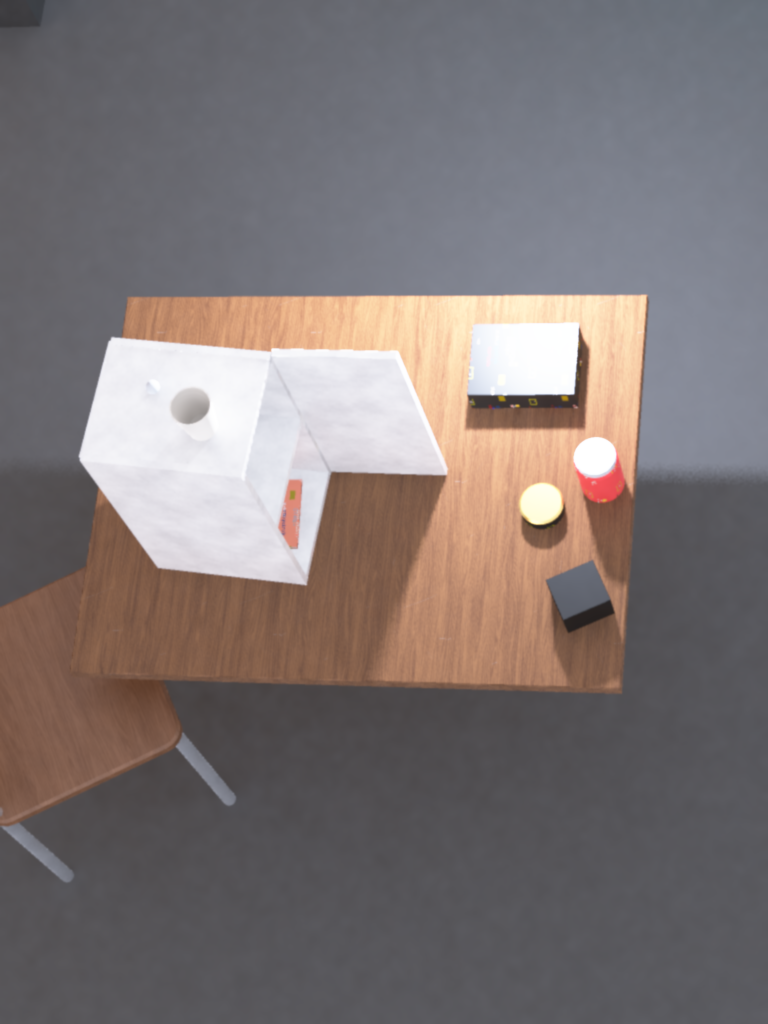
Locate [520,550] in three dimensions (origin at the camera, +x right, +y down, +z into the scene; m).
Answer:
(0.259, 0.073, 4.971)

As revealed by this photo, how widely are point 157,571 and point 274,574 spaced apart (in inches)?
9.86

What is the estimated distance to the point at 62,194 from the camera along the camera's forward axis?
623.7 centimetres

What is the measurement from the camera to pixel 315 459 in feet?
16.576

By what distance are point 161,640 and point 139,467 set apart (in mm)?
529

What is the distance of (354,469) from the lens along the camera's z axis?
200.40 inches

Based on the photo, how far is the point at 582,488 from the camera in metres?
4.963

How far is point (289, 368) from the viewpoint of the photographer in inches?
185.07

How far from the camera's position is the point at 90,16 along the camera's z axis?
643.0cm

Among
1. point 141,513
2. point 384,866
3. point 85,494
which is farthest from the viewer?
point 85,494

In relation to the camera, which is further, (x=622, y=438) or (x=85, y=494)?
(x=85, y=494)

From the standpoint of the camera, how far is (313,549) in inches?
199.00

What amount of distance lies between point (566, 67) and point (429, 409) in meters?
1.324

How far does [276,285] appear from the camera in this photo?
602.0 cm

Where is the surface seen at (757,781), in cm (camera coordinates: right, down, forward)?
(76.0, 54.9, 532.8)

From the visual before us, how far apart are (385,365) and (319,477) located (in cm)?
51.5

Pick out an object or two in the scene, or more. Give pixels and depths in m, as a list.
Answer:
- can [542,506]: 4.959 m
- jar [599,470]: 4.865 m

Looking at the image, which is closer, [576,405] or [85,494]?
[576,405]
